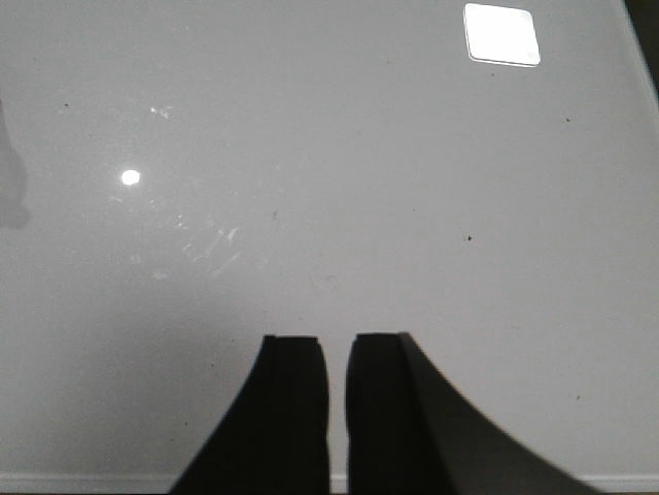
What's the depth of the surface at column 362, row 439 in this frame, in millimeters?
Its depth is about 84 millimeters.
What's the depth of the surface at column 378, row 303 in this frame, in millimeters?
Its depth is about 360 millimeters.
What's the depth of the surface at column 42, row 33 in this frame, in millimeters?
Its depth is about 421 millimeters.
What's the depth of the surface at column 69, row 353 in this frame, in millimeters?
Its depth is about 319 millimeters.
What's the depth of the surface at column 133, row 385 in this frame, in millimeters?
Its depth is about 316 millimeters.
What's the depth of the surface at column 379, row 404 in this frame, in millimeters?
Its depth is about 89 millimeters.
